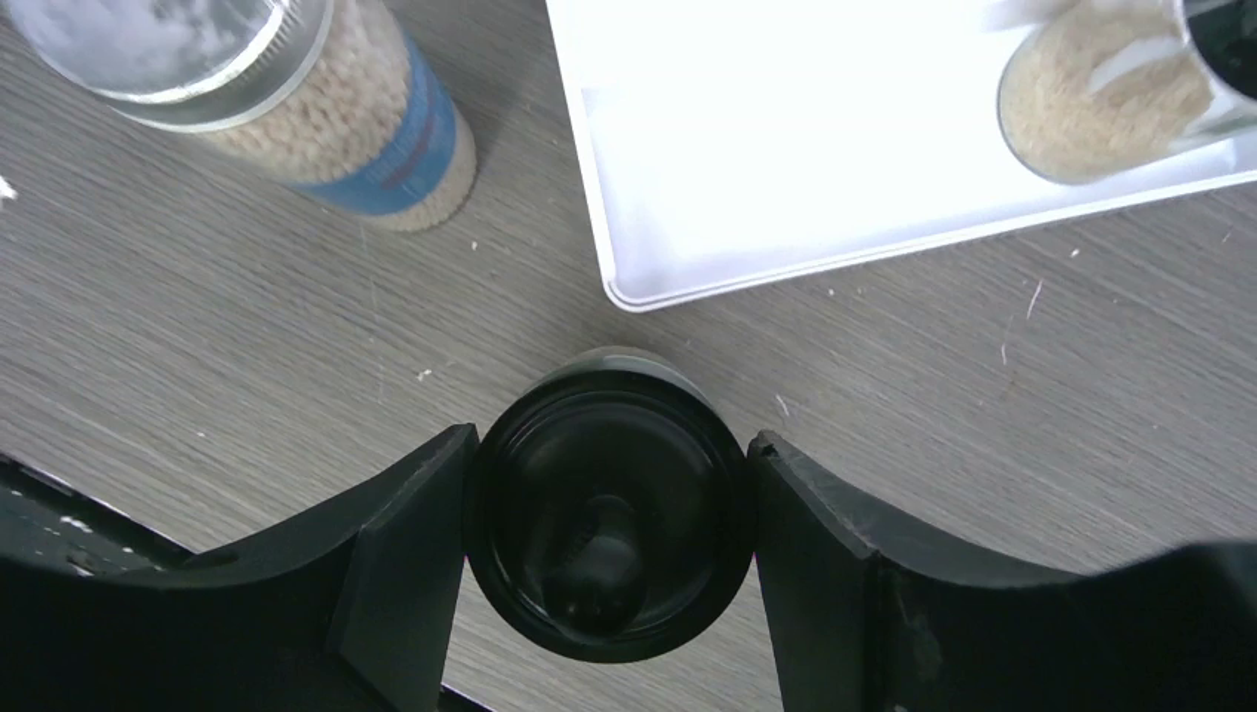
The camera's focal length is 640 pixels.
How wide is the black cap from the gripper's point of view? Use inches. Number only.
Answer:
2.3
What depth does the camera see the black cap at? Use inches. Number only.
Answer:
3.7
